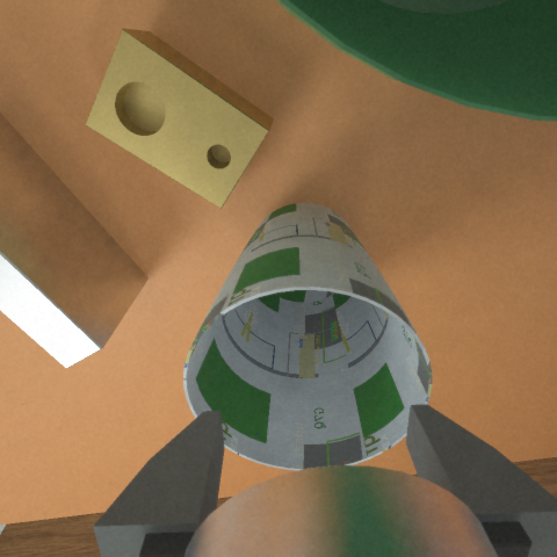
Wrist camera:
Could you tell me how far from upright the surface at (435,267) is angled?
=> 90°
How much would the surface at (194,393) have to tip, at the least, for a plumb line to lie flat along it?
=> 6°
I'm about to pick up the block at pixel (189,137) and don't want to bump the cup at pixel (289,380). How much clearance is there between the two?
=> 0.023m
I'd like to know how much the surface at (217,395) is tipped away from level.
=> 85°
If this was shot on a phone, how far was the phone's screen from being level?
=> 30°
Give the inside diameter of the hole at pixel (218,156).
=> 0.012m
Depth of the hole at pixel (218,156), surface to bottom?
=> 0.013m
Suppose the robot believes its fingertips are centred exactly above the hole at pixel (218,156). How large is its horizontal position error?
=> 0.081m
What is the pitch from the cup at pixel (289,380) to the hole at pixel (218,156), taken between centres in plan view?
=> 0.083m
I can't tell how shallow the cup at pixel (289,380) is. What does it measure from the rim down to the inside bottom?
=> 0.118m
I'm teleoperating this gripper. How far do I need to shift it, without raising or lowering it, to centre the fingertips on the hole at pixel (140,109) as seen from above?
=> 0.120m
